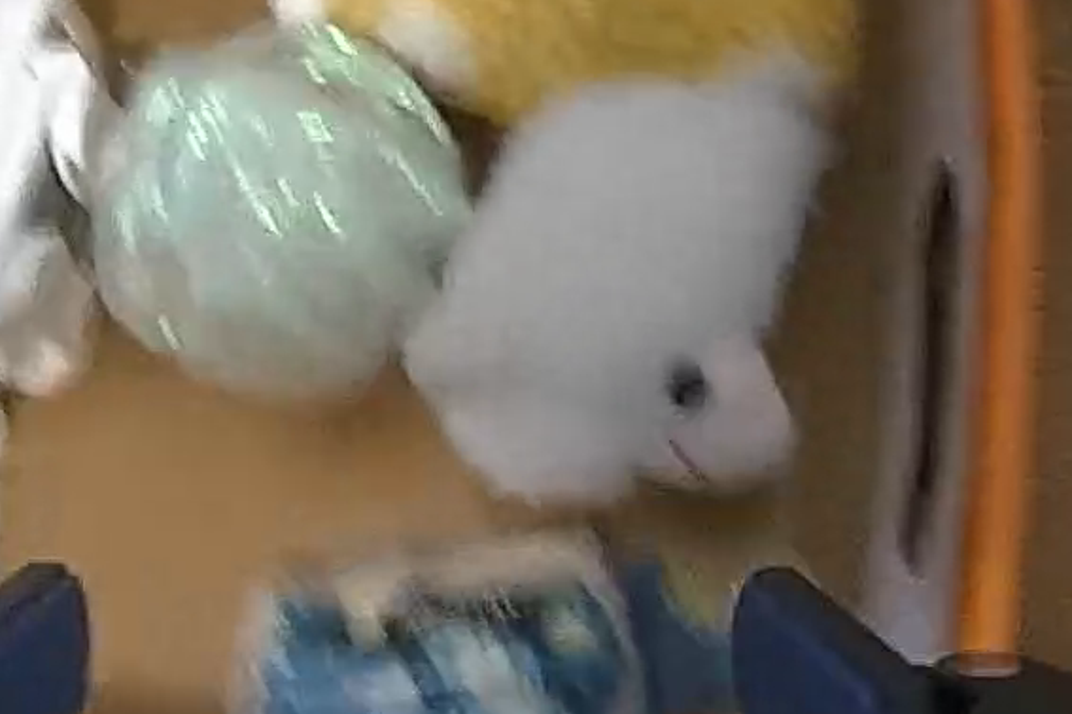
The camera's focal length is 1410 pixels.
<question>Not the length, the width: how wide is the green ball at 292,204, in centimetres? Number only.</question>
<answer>6.5</answer>
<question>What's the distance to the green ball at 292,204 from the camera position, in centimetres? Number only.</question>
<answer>23.2</answer>
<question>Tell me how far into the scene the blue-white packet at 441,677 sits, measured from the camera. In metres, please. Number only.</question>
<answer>0.224</answer>
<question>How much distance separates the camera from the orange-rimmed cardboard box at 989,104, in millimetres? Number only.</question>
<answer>198</answer>
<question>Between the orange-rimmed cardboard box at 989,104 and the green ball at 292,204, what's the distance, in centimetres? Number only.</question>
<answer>11.2</answer>
